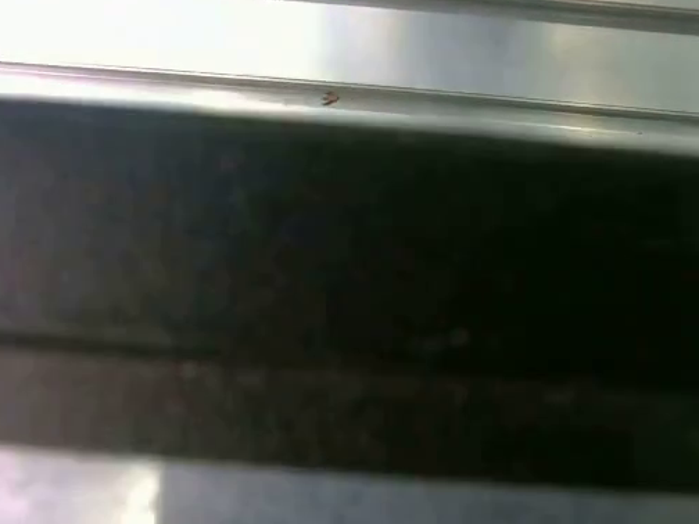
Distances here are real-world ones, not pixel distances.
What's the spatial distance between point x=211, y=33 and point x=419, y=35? 7.6 cm
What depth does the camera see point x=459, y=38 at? 20.4 cm
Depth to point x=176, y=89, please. 20.4 cm
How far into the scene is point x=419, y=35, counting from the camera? 20.4 cm
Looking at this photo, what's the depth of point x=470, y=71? 20.3 cm
